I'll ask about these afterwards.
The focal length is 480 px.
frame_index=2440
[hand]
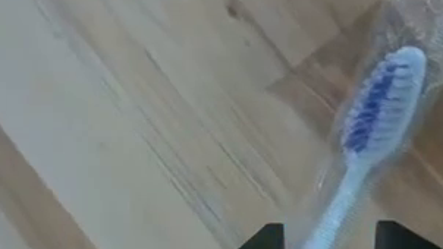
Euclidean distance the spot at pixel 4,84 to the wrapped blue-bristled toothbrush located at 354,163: 5 inches
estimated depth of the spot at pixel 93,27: 6 inches
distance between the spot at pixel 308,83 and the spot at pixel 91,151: 3 inches
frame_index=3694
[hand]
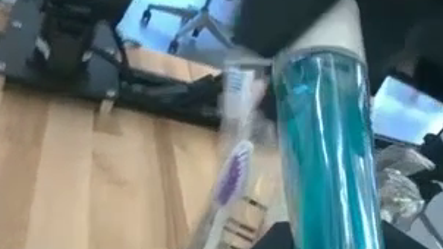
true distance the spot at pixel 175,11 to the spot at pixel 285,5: 127 inches
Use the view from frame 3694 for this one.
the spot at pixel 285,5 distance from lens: 4 inches
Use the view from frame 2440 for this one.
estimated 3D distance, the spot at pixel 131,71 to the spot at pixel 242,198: 2 inches
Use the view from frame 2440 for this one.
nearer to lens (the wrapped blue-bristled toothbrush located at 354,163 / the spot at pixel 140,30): the wrapped blue-bristled toothbrush located at 354,163
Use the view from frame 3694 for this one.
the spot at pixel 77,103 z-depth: 22 inches
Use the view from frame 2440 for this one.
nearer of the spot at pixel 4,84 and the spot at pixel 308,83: the spot at pixel 308,83
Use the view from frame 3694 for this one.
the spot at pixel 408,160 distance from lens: 9 inches
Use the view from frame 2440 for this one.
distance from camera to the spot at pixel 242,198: 6 inches
